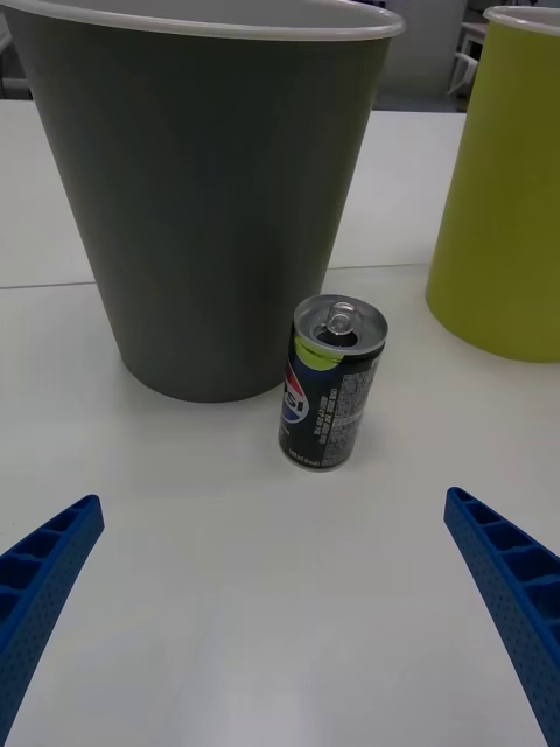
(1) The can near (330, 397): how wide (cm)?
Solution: 4.8 centimeters
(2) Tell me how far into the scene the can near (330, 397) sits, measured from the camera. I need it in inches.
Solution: 10.0 inches
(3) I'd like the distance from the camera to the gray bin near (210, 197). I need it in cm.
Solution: 22.1 centimeters
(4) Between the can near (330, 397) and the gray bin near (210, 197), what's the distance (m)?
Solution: 0.120 meters
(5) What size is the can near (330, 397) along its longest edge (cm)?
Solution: 11.4 centimeters
